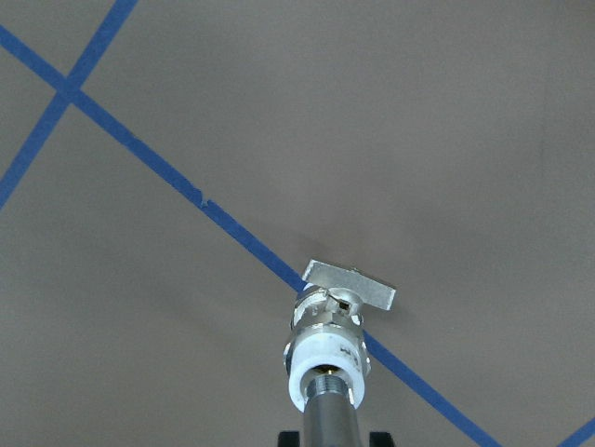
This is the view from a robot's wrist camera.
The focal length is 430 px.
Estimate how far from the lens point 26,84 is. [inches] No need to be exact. Somewhere near 10 inches.
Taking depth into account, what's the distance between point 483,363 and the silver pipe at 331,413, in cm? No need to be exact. They're about 16 centimeters apart.
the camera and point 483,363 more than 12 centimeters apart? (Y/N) Y
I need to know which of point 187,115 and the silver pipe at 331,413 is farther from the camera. The farther one is point 187,115.
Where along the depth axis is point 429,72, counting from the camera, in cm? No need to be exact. I'd estimate 24 centimeters.
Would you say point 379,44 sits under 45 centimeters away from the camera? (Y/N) Y
